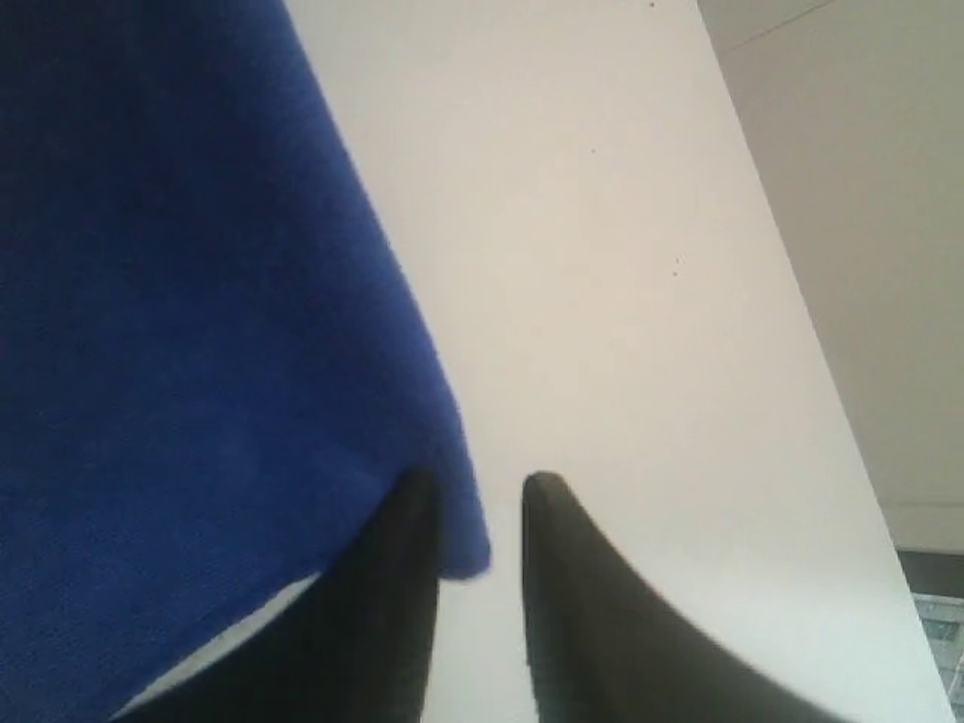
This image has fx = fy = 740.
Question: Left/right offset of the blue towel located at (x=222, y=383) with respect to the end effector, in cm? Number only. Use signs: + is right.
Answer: -5.9

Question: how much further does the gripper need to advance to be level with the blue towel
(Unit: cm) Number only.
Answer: 5.7

